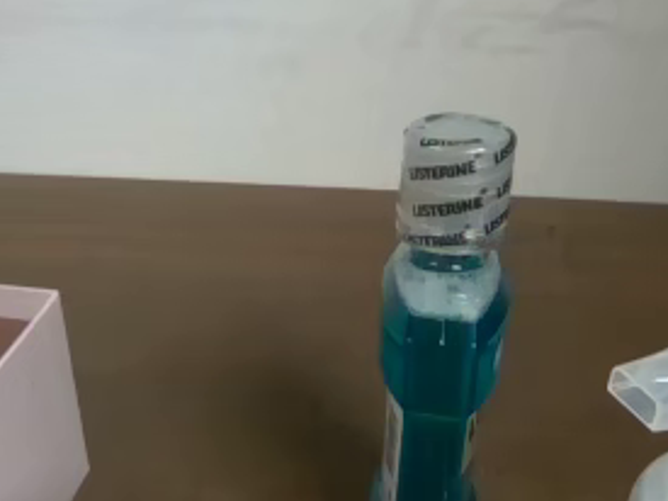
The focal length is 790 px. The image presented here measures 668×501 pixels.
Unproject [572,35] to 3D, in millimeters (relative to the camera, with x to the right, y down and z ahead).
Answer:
(164, -149, 558)

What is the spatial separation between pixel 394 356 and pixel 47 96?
47.4 centimetres

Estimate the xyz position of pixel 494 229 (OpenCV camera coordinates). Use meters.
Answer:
(0.043, -0.005, 0.217)

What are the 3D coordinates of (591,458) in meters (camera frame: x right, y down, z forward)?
(0.117, 0.095, 0.362)

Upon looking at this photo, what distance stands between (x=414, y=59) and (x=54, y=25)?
26.7cm

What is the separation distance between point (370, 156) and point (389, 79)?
2.47 inches

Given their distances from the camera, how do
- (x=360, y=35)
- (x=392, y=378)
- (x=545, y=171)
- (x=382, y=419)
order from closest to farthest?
(x=392, y=378), (x=382, y=419), (x=360, y=35), (x=545, y=171)

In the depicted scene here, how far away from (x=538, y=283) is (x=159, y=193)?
0.965ft

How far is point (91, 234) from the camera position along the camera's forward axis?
21.65 inches

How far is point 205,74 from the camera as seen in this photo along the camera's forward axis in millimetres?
590

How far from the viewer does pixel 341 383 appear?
40.6cm

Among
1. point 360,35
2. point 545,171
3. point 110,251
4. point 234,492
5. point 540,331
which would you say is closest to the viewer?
point 234,492

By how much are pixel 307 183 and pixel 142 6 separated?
0.592ft

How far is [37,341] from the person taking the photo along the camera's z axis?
0.933 feet

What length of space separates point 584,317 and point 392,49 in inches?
9.25

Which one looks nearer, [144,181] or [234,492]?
[234,492]

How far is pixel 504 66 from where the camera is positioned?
57.3cm

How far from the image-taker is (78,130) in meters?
0.620

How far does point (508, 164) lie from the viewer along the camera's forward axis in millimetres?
211

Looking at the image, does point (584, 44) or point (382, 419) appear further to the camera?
point (584, 44)

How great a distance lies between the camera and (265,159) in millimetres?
621

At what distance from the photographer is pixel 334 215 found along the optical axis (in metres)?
0.588

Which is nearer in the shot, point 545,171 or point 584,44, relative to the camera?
point 584,44
